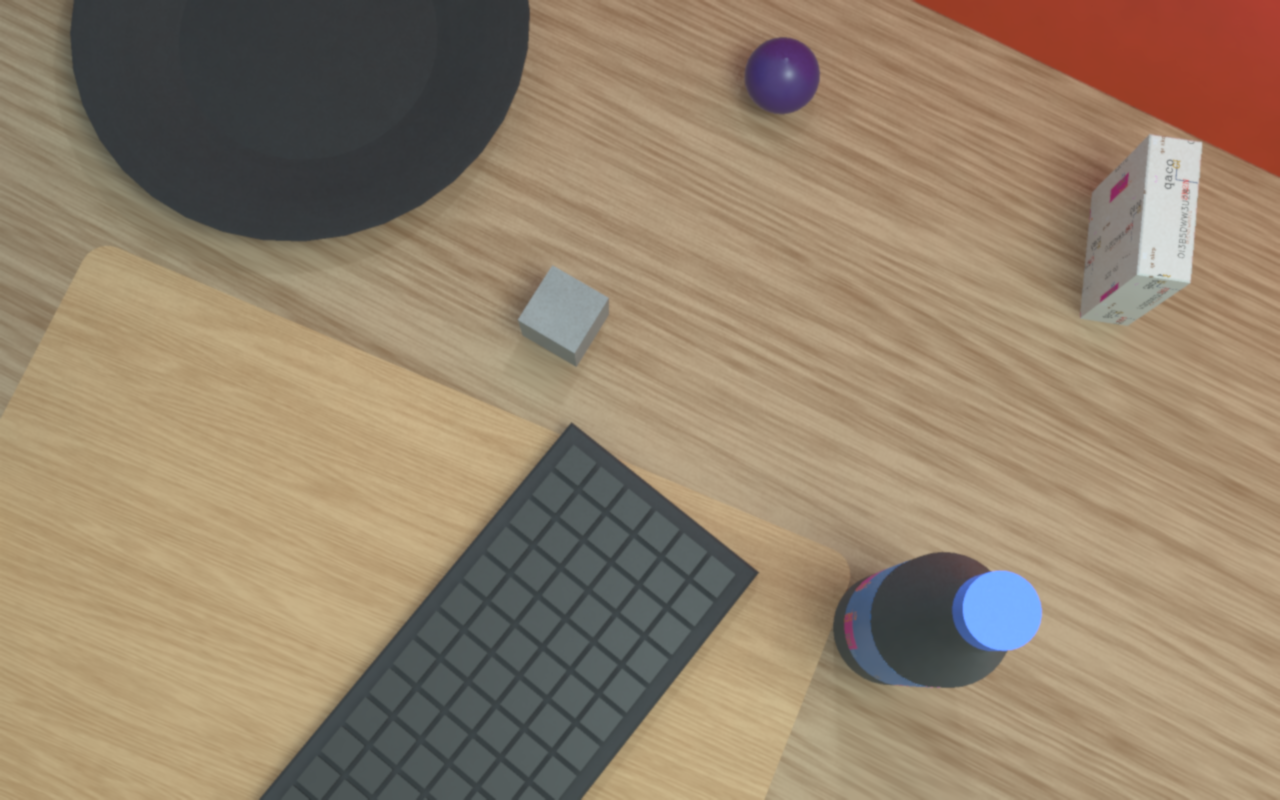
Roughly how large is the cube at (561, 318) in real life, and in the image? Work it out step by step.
Physical size ≈ 4.0 cm
Edges: (545, 347), (583, 283)
Apparent size = √((583 − 545)² + (347 − 283)²) = 74 px
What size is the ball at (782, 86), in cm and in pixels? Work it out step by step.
Physical size ≈ 4.2 cm
Edges: (782, 37), (782, 114)
Apparent size = 114 − 37 = 77 px
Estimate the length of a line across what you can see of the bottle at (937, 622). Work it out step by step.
Physical size ≈ 5.8 cm
Edges: (937, 552), (937, 687)
Apparent size = 687 − 552 = 135 px
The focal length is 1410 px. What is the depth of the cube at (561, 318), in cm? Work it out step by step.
Distance = focal length × physical size / apparent size = 1410 × 4.0 / 74 = 76.2 cm
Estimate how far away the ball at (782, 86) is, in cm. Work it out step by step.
Distance = focal length × physical size / apparent size = 1410 × 4.2 / 77 = 76.9 cm
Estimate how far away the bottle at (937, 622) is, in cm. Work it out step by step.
Distance = focal length × physical size / apparent size = 1410 × 5.8 / 135 = 60.6 cm
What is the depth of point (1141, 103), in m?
0.945
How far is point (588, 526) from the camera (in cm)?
75.5
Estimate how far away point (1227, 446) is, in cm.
78.7
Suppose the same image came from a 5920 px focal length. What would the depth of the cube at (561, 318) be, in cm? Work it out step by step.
Distance = focal length × physical size / apparent size = 5920 × 4.0 / 74 = 320.0 cm
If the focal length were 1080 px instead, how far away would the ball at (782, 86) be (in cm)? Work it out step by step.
Distance = focal length × physical size / apparent size = 1080 × 4.2 / 77 = 58.9 cm
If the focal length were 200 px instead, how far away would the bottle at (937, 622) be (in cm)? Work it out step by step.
Distance = focal length × physical size / apparent size = 200 × 5.8 / 135 = 8.6 cm
